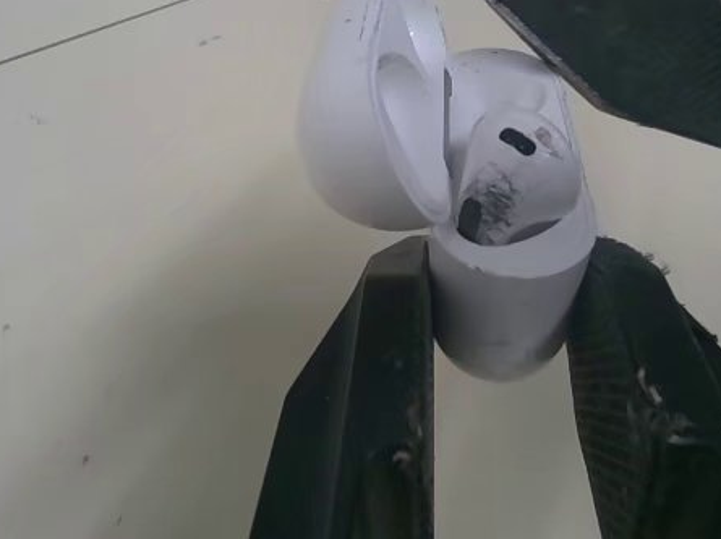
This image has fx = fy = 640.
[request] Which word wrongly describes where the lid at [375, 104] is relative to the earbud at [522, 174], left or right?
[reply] right
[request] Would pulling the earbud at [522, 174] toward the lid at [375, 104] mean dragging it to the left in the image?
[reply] yes
